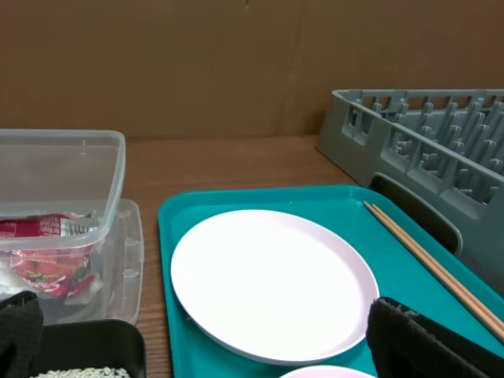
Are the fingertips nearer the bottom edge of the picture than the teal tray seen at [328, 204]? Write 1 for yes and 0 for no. 1
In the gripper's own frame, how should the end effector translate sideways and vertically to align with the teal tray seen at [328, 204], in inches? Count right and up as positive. (6.3, -5.7)
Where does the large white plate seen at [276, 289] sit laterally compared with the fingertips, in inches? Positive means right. 2.5
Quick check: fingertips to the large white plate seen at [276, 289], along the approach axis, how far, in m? 0.172
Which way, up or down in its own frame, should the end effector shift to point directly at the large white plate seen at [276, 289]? down
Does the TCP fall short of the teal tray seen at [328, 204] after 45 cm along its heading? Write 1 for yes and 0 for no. 0
